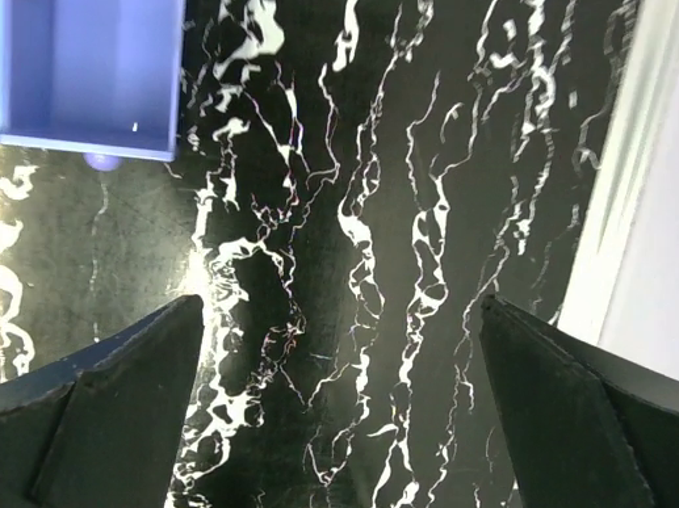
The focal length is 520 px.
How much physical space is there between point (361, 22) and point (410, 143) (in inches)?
3.26

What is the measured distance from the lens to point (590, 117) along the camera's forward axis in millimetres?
367

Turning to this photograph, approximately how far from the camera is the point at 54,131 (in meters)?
0.27

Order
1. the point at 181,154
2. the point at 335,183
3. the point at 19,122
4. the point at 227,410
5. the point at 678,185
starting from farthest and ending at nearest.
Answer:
1. the point at 678,185
2. the point at 227,410
3. the point at 335,183
4. the point at 181,154
5. the point at 19,122

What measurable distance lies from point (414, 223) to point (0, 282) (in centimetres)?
26.6

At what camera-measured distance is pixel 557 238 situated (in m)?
0.39

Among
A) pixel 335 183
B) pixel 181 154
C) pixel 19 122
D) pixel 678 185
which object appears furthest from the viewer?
pixel 678 185

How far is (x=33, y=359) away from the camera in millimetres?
329

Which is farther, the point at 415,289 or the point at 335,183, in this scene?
the point at 415,289

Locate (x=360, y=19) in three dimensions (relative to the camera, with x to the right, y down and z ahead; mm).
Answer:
(13, -148, 319)

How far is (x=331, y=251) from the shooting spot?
0.35 m

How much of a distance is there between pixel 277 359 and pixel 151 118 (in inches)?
7.03

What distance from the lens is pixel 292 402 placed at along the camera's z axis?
0.37 meters

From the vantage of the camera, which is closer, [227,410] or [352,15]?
[352,15]

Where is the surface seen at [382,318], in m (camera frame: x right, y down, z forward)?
(0.031, 0.046, 0.372)

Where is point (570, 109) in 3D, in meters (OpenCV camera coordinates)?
(0.166, -0.103, 0.363)

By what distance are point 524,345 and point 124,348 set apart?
0.279 feet

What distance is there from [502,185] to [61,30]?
0.29 m

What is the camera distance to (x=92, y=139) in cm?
25.0

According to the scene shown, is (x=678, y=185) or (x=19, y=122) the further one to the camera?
(x=678, y=185)

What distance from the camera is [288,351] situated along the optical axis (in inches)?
14.31

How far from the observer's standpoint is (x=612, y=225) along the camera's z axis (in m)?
0.42

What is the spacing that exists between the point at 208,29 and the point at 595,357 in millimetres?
286
